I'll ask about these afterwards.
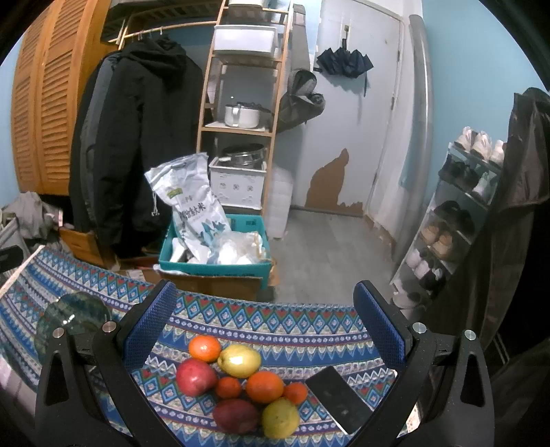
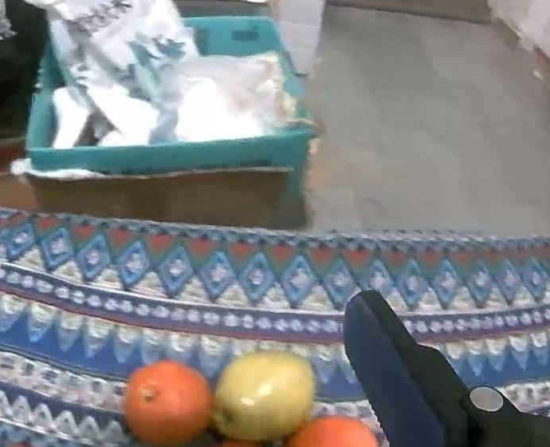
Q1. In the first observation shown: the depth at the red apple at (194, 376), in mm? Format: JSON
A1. {"estimate_mm": 257}

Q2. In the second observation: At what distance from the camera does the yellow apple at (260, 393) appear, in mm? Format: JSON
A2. {"estimate_mm": 322}

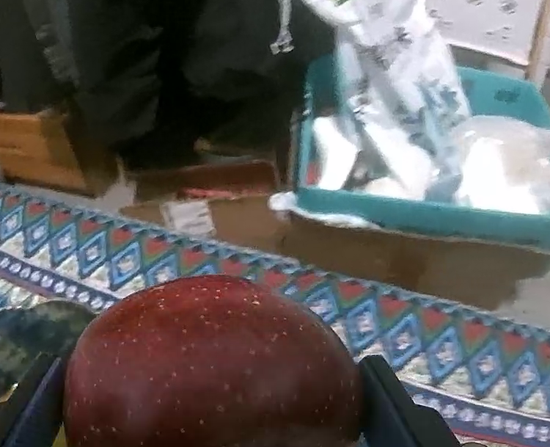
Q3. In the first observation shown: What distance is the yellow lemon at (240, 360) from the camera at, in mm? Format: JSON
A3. {"estimate_mm": 311}

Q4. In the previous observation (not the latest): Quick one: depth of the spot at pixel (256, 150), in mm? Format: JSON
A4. {"estimate_mm": 584}

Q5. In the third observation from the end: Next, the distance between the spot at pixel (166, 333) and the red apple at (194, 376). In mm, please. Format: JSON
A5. {"estimate_mm": 143}

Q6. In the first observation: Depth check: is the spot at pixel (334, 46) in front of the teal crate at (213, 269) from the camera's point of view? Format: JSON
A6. {"estimate": false}

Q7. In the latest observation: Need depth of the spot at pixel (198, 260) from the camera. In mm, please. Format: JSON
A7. {"estimate_mm": 375}

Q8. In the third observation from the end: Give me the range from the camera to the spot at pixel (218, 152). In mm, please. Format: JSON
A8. {"estimate_mm": 1056}

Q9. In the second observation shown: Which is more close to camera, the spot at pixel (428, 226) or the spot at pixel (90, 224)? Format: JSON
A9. {"estimate": "spot at pixel (90, 224)"}

